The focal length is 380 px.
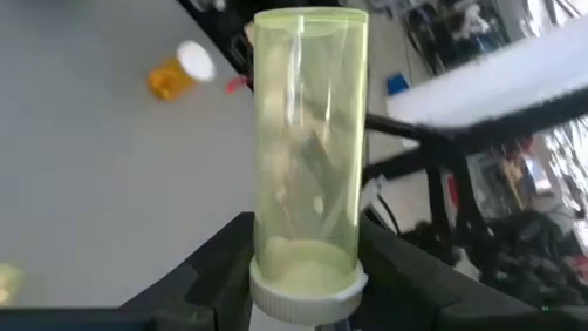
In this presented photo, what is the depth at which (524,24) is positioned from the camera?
4.309m

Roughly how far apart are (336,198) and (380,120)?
0.557 m

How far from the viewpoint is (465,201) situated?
0.789 metres

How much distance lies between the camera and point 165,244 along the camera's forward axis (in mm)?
369

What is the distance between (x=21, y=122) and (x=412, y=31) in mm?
5613

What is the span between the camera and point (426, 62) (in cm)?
529.3

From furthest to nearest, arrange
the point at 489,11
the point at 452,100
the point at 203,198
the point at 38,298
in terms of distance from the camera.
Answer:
the point at 489,11 → the point at 452,100 → the point at 203,198 → the point at 38,298

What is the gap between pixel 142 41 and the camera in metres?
0.431

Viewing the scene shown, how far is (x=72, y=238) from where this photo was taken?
0.293 meters

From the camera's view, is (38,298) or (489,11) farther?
(489,11)

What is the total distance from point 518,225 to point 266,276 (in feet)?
2.612

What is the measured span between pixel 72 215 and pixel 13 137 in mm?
75

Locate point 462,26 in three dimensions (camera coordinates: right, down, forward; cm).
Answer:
(210.1, -174.6, 489.2)

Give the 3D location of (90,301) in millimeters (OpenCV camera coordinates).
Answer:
(-162, 108, 290)

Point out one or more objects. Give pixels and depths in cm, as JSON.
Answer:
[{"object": "yellowish bottle", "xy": [310, 149], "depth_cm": 7.6}]

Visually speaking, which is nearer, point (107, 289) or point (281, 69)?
point (281, 69)

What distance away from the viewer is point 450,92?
3.982m

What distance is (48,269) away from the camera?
27.1 cm
